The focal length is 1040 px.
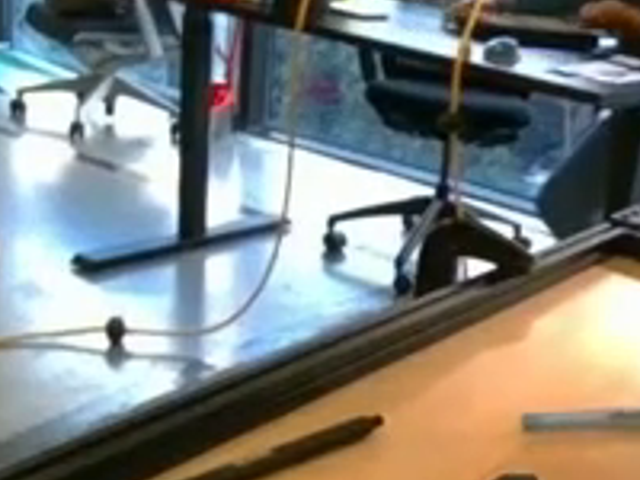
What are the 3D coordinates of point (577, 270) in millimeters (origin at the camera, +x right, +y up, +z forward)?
(182, -21, 721)

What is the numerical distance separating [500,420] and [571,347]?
0.11 meters

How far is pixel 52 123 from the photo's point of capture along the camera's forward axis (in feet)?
12.21

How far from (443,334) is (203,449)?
18.3cm

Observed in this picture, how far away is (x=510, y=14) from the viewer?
2.22 metres

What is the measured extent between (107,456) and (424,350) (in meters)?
0.21

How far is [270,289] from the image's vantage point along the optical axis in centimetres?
261.8

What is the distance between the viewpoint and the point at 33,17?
332.9cm

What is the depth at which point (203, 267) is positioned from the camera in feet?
8.89

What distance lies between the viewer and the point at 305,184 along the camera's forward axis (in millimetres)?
3352

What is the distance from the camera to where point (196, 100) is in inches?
103.44

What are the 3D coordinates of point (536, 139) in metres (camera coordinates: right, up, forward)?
(0.540, 0.254, 2.577)

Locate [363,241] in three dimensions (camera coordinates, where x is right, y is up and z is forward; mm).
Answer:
(133, -6, 3000)

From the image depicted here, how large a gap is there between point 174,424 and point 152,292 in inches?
83.12

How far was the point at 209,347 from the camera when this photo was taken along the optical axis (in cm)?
229.8

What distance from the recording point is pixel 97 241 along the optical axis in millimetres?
2815

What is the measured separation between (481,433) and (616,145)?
169.7 centimetres
